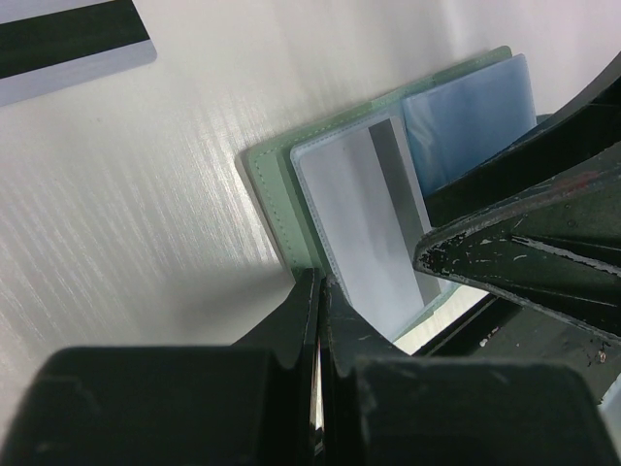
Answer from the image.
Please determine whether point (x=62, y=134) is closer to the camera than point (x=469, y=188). Yes.
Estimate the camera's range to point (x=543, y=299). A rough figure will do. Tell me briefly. Roughly 13 centimetres from the viewpoint.
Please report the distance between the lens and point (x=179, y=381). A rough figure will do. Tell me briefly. Its depth is about 3 centimetres.
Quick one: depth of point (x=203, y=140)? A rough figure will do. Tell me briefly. It's roughly 13 centimetres from the lens.
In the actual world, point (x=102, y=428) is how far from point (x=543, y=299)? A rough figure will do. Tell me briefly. Roughly 14 centimetres.
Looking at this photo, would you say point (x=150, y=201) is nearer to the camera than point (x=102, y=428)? No.
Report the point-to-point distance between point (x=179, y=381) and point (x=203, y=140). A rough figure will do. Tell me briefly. They're about 11 centimetres apart.
